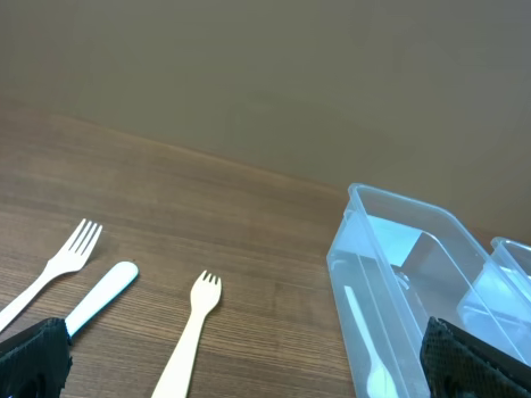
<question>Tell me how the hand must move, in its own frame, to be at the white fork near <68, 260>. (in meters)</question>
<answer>0.159 to the left, 0.117 down, 0.203 forward</answer>
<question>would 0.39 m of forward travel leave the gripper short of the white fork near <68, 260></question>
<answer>no</answer>
